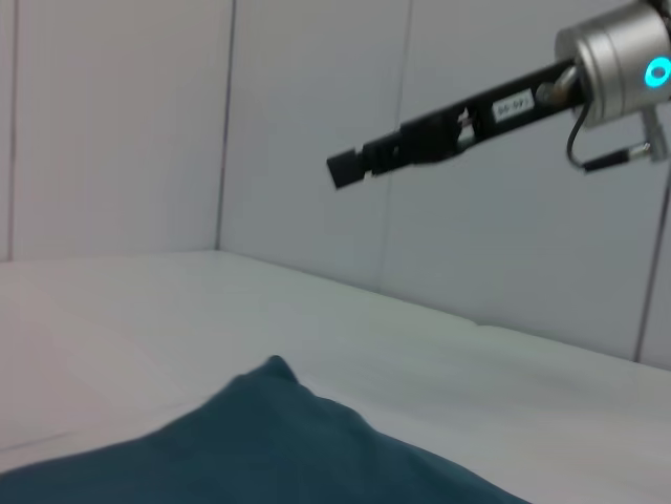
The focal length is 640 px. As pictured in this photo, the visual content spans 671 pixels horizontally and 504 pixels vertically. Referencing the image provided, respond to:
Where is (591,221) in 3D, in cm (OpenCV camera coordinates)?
(32.2, -4.3, 78.8)

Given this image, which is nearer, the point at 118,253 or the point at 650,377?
the point at 650,377

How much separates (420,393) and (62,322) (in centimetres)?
39.5

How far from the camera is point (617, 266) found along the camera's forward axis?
0.770m

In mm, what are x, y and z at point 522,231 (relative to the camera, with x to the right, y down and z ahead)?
(256, -33, 848)

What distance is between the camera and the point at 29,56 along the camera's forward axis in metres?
0.950

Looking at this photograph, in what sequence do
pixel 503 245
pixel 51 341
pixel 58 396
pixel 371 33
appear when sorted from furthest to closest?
pixel 371 33 > pixel 503 245 > pixel 51 341 > pixel 58 396

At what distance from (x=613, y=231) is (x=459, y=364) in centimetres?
26.6

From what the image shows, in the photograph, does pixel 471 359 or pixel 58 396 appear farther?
pixel 471 359

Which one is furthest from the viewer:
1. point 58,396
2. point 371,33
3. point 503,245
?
point 371,33

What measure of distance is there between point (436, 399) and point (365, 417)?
0.281ft

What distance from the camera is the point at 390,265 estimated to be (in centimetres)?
99.7

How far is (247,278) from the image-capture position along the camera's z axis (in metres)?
1.024

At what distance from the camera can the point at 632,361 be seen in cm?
75.5

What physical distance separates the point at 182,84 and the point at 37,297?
0.513m

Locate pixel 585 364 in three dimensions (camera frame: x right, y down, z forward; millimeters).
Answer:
(287, 121, 720)

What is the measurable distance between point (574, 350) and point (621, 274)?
4.17 inches

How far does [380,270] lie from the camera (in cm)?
101.1

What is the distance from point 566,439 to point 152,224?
84.2cm

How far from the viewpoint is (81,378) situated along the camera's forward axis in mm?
544

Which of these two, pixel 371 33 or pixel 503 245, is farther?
pixel 371 33

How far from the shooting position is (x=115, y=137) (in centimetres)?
107.1

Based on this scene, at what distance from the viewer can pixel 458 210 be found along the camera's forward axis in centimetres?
91.1
